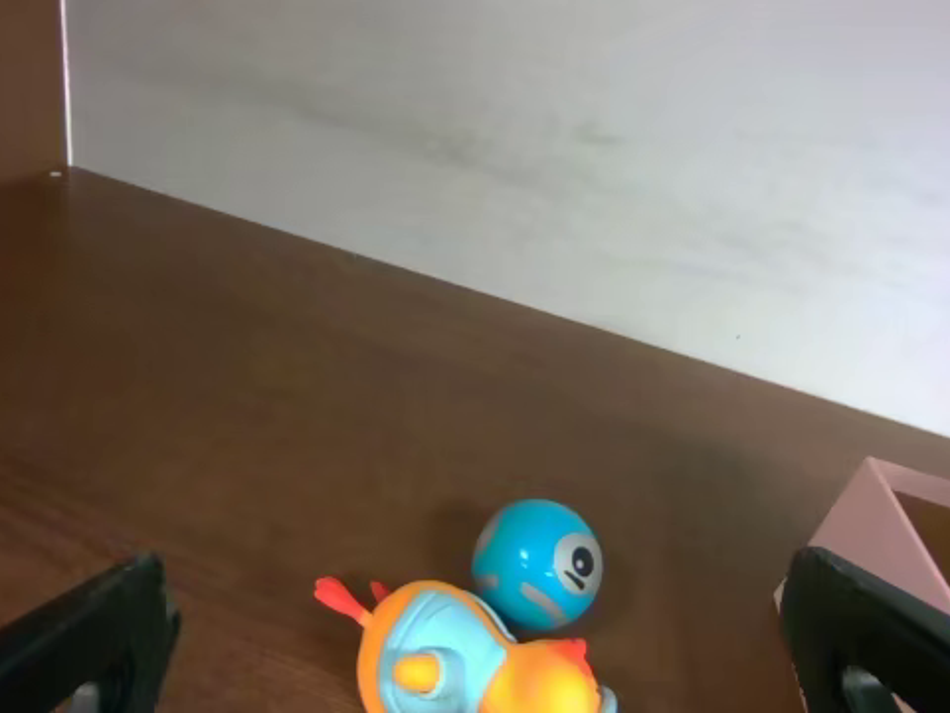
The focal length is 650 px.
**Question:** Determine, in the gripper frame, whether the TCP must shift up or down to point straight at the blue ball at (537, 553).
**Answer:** down

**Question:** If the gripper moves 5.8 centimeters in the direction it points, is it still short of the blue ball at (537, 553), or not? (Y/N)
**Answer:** Y

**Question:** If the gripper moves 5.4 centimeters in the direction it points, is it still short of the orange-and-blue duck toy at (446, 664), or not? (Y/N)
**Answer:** Y

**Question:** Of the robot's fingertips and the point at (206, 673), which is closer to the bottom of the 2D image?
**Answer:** the point at (206, 673)

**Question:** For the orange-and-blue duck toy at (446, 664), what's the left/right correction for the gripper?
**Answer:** 1.3 centimeters to the left

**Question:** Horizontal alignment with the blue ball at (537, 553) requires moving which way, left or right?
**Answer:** right

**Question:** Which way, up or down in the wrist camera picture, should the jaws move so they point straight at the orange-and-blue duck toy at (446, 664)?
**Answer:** down

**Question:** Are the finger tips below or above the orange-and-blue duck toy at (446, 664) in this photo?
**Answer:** above

